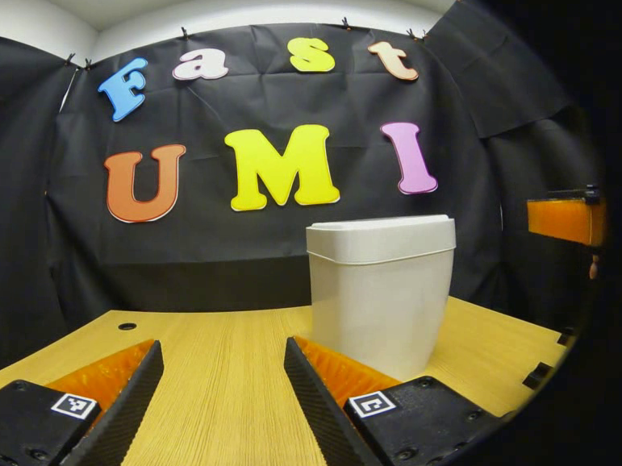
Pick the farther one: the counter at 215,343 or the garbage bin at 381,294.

The counter

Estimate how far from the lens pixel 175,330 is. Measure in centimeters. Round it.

51cm

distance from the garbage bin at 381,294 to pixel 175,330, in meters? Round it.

0.49m

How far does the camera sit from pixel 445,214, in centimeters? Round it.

90cm

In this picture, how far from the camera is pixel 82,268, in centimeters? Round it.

58cm

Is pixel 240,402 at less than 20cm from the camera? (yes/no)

No

